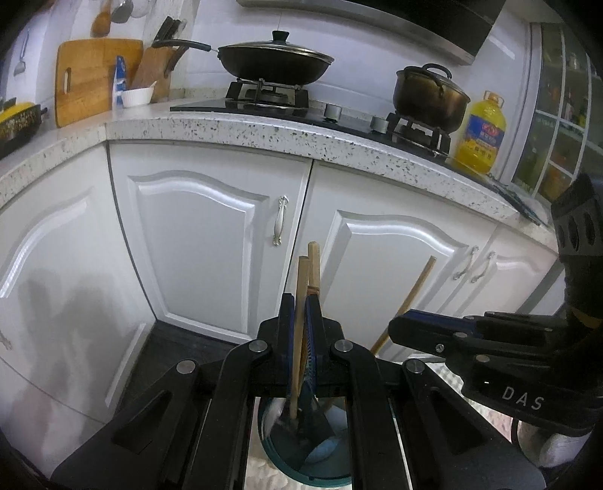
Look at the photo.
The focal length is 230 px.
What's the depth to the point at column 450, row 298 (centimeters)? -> 53.8 centimeters.
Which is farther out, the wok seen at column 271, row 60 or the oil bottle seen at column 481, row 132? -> The oil bottle.
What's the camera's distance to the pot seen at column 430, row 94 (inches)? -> 16.6 inches.
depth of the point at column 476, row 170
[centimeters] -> 70.8 centimeters.
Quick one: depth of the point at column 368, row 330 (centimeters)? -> 64.1 centimeters.
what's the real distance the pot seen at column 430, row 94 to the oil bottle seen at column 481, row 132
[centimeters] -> 41.2 centimeters.
